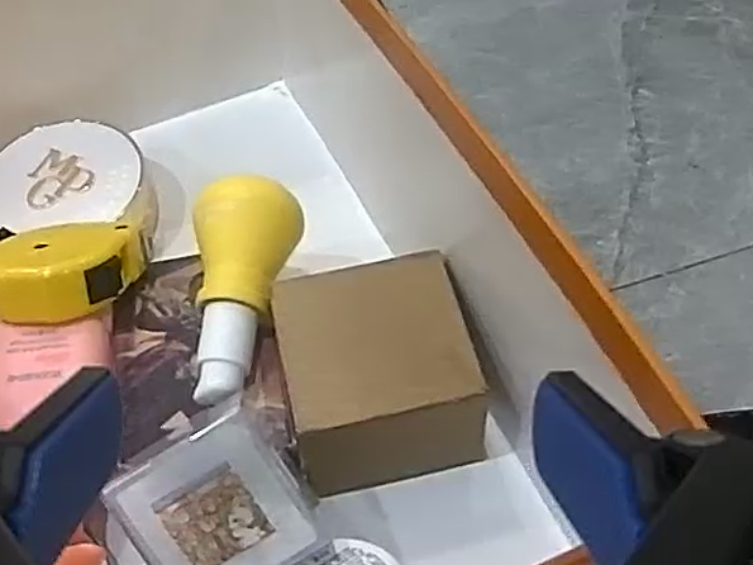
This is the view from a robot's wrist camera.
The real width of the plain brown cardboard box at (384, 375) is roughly 6 centimetres.
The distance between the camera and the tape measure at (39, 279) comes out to 30 centimetres.
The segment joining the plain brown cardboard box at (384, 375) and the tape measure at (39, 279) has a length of 11 centimetres.
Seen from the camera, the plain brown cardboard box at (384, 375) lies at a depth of 28 centimetres.
